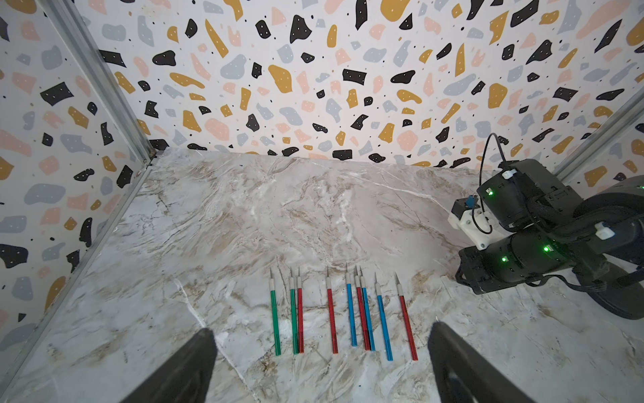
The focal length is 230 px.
- Ignoring left-right and up-down, how far ahead of the fingers along the approach axis is the carving knives at 351,314?
- 8 inches.
- Is the carving knives at 351,314 to the gripper's left or to its right?
- Right.
